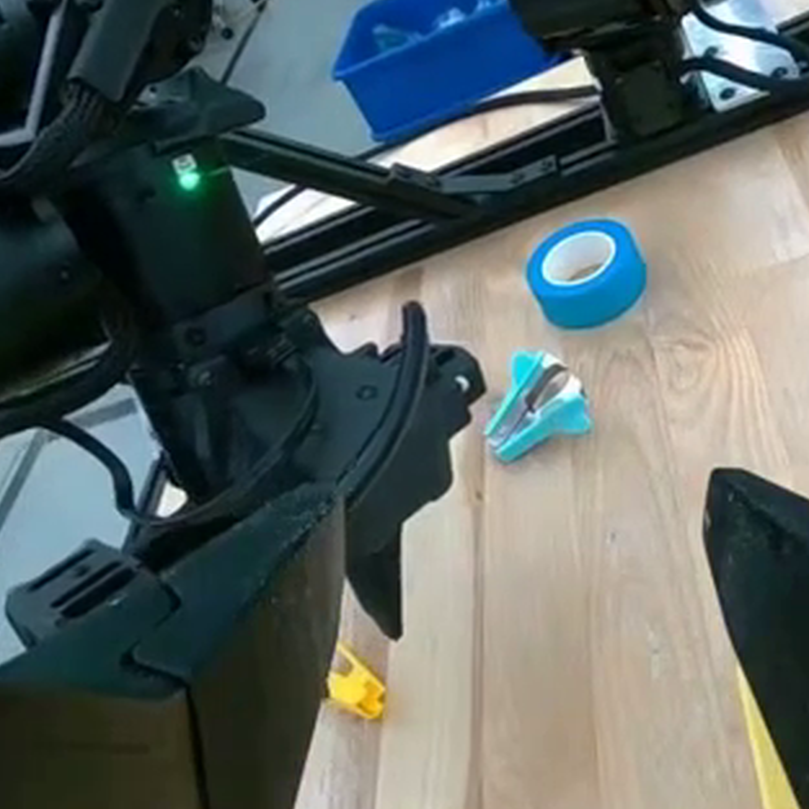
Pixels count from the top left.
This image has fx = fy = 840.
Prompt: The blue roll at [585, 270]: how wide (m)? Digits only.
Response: 0.058

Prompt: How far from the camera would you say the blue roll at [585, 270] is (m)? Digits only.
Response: 0.463

